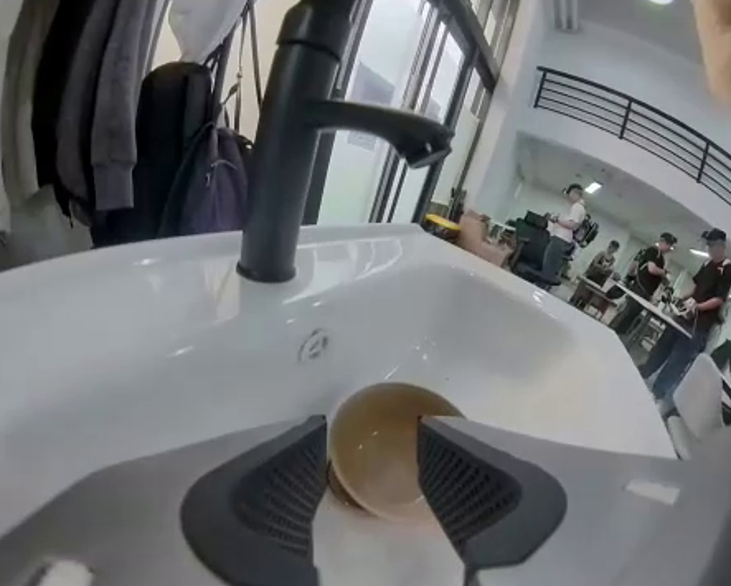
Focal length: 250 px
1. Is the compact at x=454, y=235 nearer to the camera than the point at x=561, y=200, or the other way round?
Not found.
